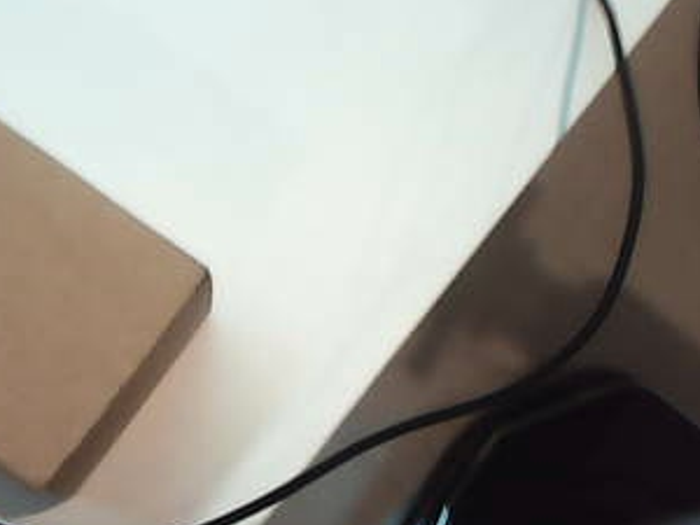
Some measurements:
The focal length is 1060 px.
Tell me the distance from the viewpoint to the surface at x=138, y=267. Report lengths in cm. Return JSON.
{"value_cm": 26.5}
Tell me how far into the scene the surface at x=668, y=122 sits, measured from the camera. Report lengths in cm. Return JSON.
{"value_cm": 118.8}
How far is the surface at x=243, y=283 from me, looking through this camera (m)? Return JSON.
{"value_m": 0.335}
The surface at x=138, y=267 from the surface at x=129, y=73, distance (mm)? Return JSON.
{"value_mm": 100}
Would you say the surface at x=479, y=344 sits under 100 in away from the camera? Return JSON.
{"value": true}
